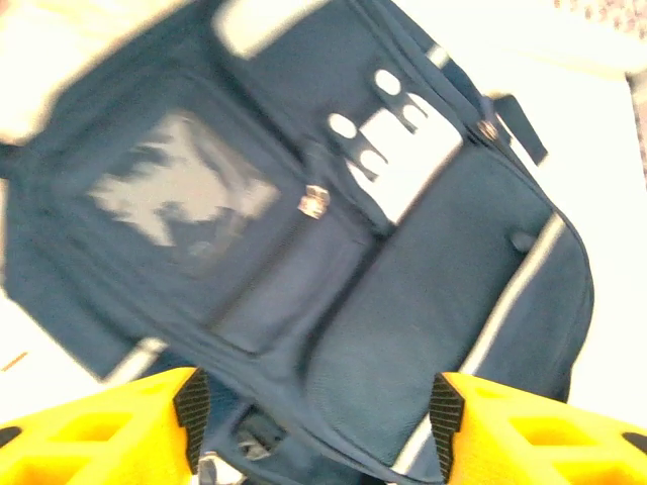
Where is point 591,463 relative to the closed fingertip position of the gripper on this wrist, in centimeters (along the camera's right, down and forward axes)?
(4.0, -0.2, -3.6)

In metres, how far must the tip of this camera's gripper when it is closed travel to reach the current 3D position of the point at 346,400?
0.173

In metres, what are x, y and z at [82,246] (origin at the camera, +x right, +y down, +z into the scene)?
(-0.135, 0.000, 0.226)

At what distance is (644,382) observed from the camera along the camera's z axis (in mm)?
519

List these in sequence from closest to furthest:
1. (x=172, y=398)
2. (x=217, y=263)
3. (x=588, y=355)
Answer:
(x=172, y=398)
(x=217, y=263)
(x=588, y=355)

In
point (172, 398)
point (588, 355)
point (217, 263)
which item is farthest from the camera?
point (588, 355)

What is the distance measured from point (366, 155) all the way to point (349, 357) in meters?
0.134

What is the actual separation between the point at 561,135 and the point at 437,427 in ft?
1.809

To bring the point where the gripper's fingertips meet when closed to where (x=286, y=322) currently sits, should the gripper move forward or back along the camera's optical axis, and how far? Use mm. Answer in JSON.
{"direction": "forward", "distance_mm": 155}

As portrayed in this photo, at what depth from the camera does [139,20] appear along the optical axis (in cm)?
31.3

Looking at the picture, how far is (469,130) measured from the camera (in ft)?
1.052

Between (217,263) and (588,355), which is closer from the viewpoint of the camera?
(217,263)

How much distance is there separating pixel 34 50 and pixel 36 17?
2.5cm

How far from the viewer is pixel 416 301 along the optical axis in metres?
0.266

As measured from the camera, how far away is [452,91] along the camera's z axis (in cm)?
32.9

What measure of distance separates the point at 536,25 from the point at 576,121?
0.140m

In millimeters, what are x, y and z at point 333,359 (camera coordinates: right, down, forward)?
(10, 71, 250)

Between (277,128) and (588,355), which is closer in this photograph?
(277,128)

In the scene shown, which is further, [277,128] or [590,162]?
[590,162]

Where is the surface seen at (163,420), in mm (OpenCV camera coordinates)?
(-27, 31, 70)

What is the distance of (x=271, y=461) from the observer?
280 millimetres

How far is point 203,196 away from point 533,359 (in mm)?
260

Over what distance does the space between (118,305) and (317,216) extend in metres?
0.132

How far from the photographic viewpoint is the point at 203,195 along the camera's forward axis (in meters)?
0.241

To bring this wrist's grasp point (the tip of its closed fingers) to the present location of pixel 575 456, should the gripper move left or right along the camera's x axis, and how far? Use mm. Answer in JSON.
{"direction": "right", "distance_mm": 38}

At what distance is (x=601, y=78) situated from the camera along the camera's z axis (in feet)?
1.895

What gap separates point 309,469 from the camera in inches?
11.40
